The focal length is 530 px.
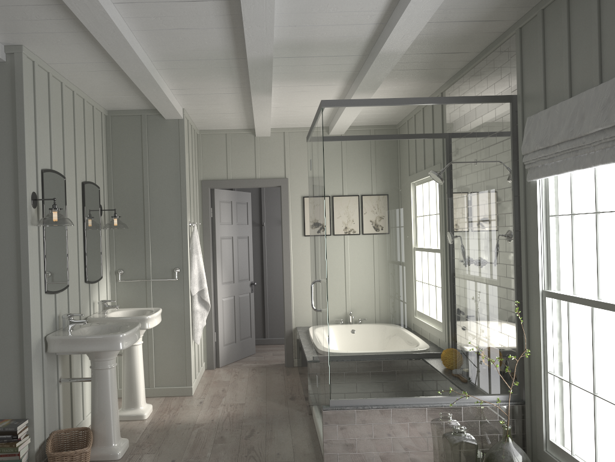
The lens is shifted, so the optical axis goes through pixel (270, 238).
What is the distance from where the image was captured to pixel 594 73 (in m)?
2.48

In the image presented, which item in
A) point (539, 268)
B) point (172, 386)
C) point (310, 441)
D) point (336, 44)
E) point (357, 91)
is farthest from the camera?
point (172, 386)

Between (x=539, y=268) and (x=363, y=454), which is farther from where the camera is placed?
(x=363, y=454)

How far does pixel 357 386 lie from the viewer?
331cm

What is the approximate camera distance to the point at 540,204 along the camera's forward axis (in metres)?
3.03

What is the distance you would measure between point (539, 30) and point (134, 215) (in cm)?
368

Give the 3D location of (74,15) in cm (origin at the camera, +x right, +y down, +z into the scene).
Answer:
(-108, -124, 295)

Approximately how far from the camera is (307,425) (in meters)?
4.28

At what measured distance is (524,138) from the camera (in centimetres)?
309

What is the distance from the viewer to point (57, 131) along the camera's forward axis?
12.9 feet

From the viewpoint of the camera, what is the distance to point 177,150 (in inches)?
203

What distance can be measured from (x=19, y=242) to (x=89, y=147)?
1.48 meters

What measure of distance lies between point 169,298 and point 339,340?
2325 mm

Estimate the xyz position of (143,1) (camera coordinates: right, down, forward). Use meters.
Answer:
(-0.67, -1.25, 2.80)

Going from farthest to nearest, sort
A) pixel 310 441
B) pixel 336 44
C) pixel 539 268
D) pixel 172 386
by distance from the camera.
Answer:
pixel 172 386 → pixel 310 441 → pixel 336 44 → pixel 539 268

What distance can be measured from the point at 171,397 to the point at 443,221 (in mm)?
3173

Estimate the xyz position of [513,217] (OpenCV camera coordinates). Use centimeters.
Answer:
(152, -14, 331)

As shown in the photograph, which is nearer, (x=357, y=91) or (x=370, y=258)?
(x=370, y=258)

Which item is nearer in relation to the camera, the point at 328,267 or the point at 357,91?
the point at 328,267

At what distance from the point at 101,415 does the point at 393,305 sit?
2.17 metres

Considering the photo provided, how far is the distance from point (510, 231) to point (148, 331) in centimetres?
339

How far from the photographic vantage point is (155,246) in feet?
16.9

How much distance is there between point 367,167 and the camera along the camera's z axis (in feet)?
10.8
